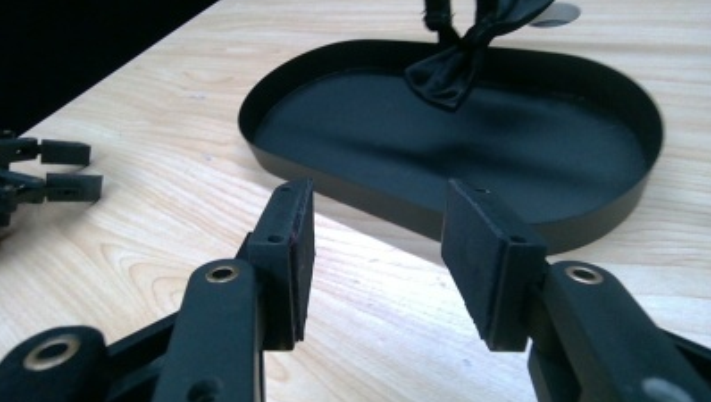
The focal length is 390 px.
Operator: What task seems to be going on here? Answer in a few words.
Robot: Moving a bow tie into or out of a tray
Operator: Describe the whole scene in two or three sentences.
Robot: An open black gripper is in the foreground, above a pale wood-grain table. Beyond it is a dark tray with rounded ends, with a black bow tie hanging over it. Part of another black gripper-like device shows at the left edge.
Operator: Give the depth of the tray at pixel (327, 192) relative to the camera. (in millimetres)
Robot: 262 millimetres
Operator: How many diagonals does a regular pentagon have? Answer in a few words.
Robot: Five diagonals
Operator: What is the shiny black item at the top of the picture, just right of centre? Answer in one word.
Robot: Bowtie
